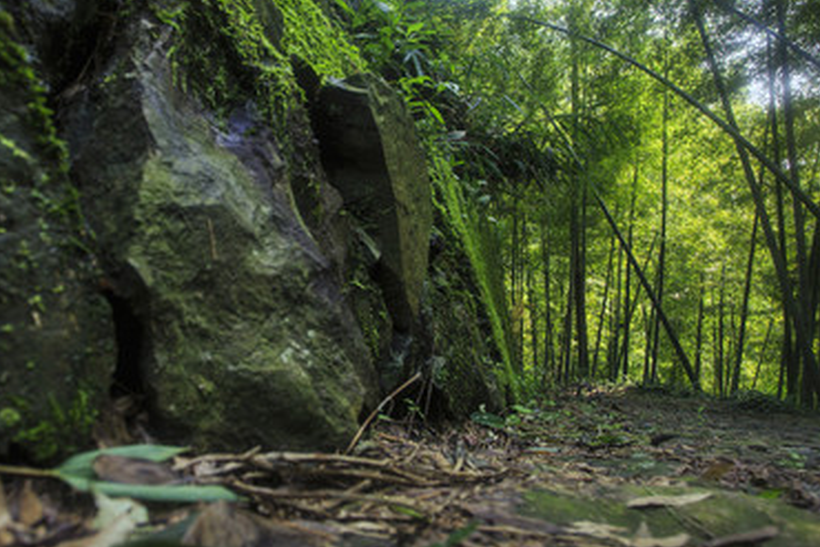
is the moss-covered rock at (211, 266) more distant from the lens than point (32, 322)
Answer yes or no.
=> yes
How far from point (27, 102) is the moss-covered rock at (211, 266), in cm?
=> 25.7 cm
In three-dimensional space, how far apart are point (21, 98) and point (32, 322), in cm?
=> 22.1 cm
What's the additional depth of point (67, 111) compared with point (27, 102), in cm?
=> 11.5 cm
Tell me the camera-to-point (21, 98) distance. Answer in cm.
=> 60.2 cm
